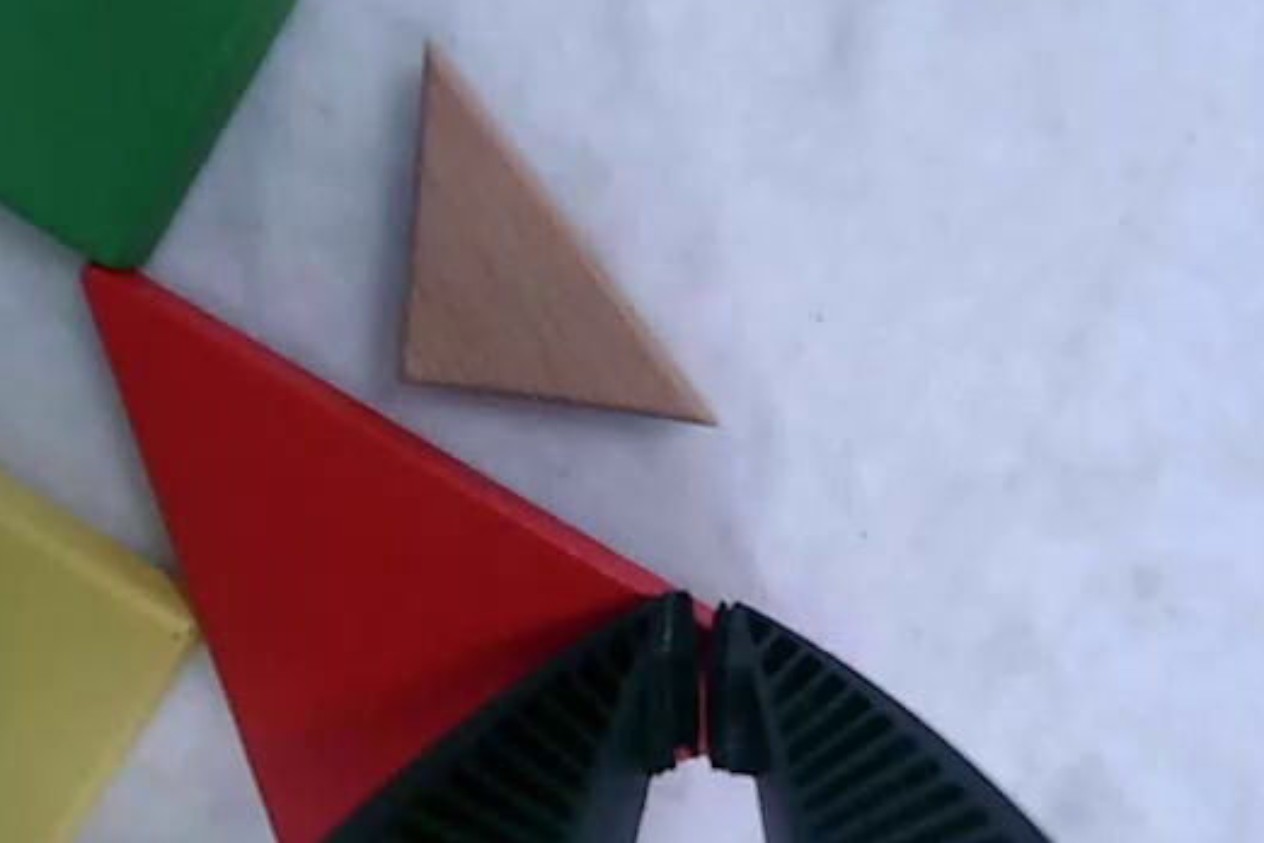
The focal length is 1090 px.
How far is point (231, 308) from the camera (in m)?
0.123
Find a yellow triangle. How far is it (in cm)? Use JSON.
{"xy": [27, 689], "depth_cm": 12.1}
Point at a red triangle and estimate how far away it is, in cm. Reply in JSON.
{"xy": [342, 572], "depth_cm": 11.9}
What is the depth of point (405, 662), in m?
0.122
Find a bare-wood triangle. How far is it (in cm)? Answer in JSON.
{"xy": [514, 277], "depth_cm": 11.7}
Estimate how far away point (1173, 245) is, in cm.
13.1
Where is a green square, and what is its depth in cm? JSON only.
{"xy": [88, 59], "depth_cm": 10.9}
